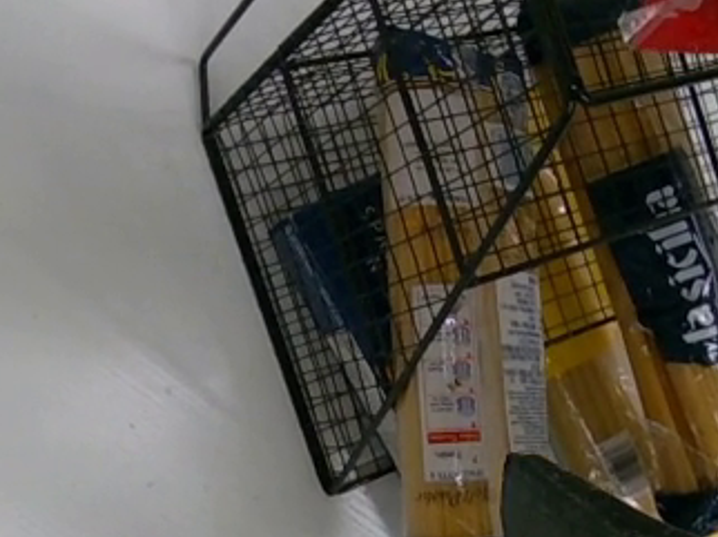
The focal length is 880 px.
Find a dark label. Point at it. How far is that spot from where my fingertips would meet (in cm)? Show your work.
Where the fingertips would meet: pixel (234, 473), depth ≈ 14.9 cm
Dark label: pixel (672, 264), depth ≈ 40.1 cm
Ahead = object depth - fingertip depth = 40.1 - 14.9 = 25.2 cm
Right of the fingertips ≈ 19.2 cm
Down from the fingertips ≈ -6.9 cm
Distance = sqrt(ahead^2 + right^2 + down^2) = sqrt(25.2^2 + 19.2^2 + (-6.9)^2) = 32.4 cm
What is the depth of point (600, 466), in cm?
48.8
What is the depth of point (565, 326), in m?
0.425
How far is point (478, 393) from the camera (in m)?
0.353
